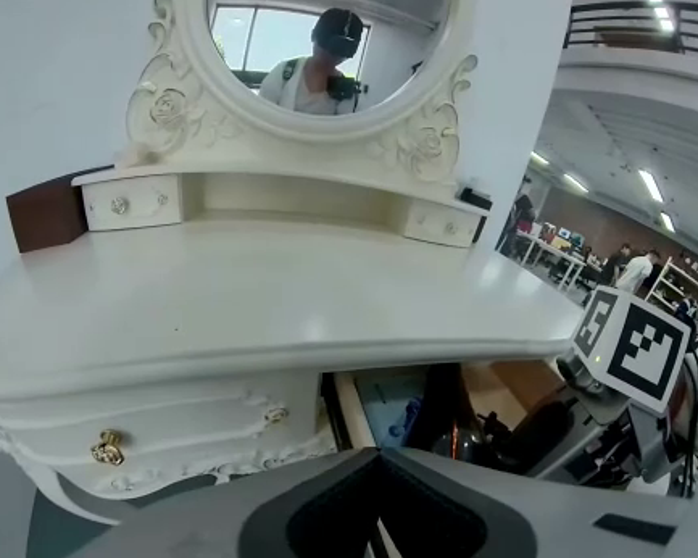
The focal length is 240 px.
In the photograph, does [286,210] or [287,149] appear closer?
[287,149]

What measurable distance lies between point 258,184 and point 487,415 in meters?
0.55

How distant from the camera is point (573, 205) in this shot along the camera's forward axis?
3.43 metres

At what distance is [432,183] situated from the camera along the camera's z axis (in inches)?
20.78

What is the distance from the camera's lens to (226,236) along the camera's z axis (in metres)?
0.33

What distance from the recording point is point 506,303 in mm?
284

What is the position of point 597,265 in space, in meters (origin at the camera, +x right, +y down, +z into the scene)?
(4.487, -0.498, 3.251)

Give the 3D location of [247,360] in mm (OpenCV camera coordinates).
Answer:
(-67, 50, 147)

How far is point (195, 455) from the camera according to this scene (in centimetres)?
18.9

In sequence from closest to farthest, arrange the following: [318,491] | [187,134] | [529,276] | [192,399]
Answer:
[318,491]
[192,399]
[187,134]
[529,276]

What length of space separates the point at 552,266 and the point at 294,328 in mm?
5418

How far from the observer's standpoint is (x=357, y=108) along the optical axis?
0.45 meters

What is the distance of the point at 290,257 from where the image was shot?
0.29m

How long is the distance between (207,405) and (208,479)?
0.406 feet

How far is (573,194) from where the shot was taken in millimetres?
3386

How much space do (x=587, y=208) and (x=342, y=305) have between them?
5.34 meters
